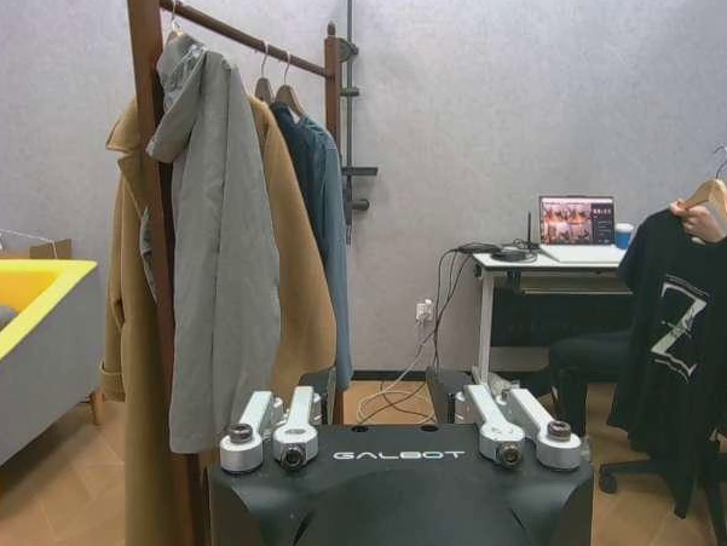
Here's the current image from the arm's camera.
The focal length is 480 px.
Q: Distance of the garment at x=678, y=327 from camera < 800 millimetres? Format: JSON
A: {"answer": false}
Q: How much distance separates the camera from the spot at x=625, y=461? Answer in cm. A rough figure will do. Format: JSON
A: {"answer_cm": 166}
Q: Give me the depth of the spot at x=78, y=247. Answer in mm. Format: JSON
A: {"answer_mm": 2441}
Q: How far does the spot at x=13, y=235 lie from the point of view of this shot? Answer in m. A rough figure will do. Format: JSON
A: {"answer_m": 2.43}
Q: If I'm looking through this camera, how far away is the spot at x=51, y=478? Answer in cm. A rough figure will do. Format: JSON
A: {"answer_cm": 173}
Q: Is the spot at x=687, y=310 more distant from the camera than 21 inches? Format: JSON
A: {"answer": true}
